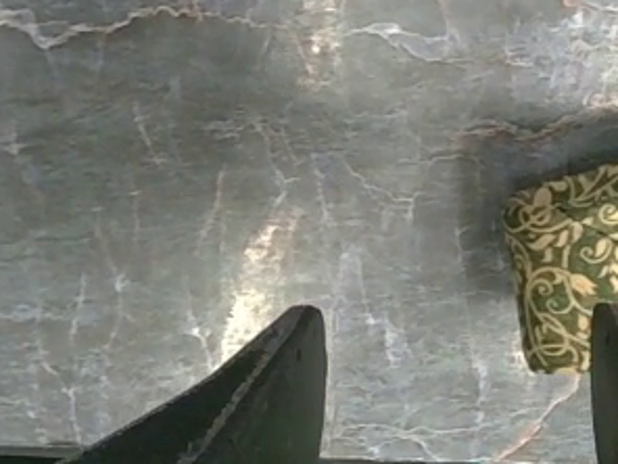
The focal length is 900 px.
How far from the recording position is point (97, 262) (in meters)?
0.18

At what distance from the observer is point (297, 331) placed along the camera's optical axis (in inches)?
5.17

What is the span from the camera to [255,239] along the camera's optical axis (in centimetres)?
18.6

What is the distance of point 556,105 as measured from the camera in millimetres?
193

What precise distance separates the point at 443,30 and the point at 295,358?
87mm

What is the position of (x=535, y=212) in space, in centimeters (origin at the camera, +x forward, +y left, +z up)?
(17.4, -4.5, 0.4)

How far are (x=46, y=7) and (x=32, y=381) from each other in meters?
0.07

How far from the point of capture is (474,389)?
21.4cm

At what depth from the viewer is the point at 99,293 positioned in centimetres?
18.1

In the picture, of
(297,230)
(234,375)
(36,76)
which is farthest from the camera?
(297,230)

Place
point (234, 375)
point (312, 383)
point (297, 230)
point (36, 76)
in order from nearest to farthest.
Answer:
point (234, 375) < point (312, 383) < point (36, 76) < point (297, 230)

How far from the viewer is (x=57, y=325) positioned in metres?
0.18

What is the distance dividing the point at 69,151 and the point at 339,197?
0.170 feet

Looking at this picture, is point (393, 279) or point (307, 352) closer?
point (307, 352)

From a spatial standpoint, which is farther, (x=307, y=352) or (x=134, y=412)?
(x=134, y=412)

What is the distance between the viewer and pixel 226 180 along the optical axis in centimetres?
18.0

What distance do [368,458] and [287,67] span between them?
0.309 feet

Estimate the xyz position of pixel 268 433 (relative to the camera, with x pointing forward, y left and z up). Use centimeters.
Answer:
(10.6, 0.4, -2.3)

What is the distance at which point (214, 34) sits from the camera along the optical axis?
170 millimetres

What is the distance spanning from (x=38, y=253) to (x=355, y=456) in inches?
3.33

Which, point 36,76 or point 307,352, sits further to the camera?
point 36,76

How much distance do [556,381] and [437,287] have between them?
0.05 m

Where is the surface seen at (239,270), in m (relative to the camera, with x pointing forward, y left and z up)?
(0.187, 0.013, -0.008)
